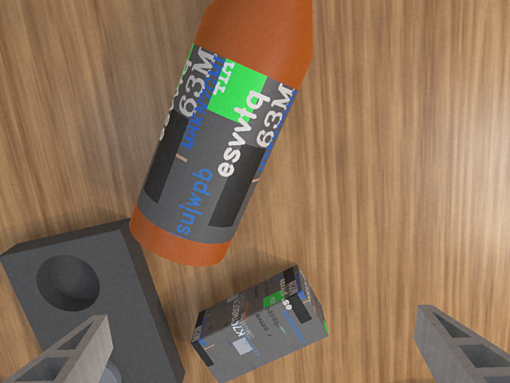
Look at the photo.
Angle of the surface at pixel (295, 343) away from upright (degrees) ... 90
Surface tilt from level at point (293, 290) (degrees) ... 89
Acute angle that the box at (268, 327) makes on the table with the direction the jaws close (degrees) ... 27
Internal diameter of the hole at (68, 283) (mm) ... 43
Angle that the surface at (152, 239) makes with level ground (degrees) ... 22
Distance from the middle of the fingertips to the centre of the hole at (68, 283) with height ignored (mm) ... 146
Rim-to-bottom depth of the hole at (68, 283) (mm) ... 16
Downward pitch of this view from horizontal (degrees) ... 73
